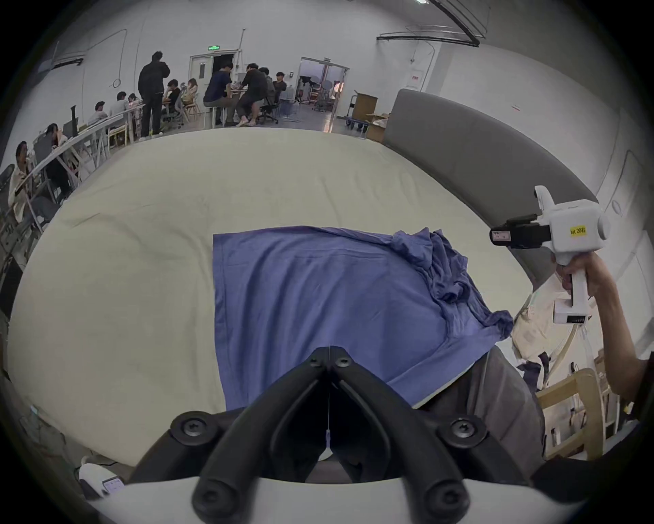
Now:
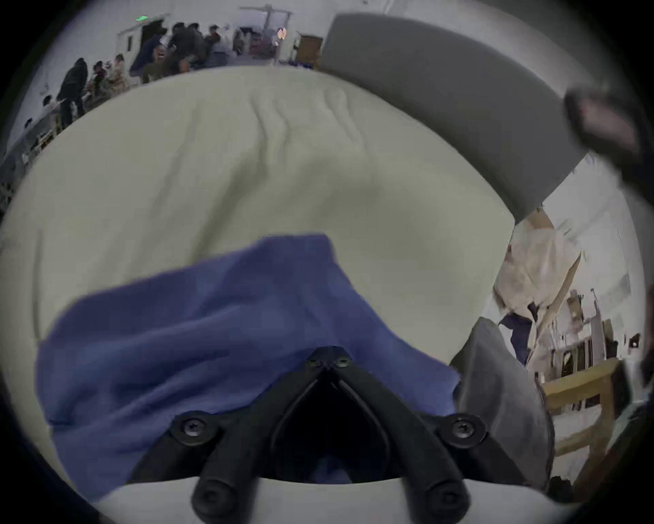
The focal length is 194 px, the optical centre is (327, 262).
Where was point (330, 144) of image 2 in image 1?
hidden
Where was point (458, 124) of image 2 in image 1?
[492, 211]
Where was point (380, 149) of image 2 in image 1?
hidden
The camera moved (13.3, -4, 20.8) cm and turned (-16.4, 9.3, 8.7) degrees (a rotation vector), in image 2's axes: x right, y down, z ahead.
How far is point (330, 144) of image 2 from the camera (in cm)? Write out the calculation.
Same point in image 1: hidden, so can't triangulate
Estimated depth ≈ 24.6 cm
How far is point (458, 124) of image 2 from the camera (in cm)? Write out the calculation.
Same point in image 1: (492, 211)
Lens distortion: too large to triangulate
Estimated depth ≈ 49.5 cm
